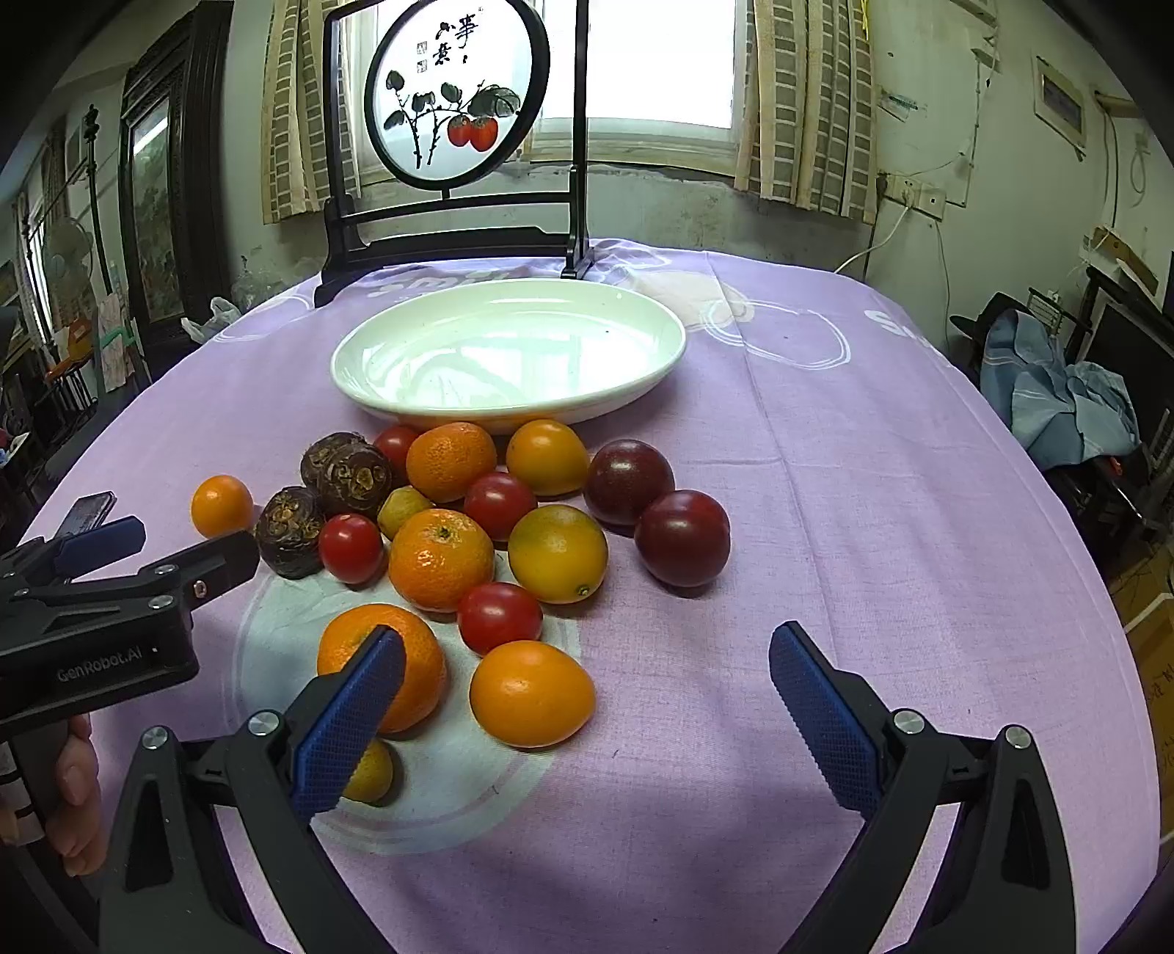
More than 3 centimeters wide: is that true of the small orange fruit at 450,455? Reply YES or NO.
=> YES
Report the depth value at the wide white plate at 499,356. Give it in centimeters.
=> Estimated at 32.9 centimeters.
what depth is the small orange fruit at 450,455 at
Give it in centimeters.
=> Looks like 19.7 centimeters.
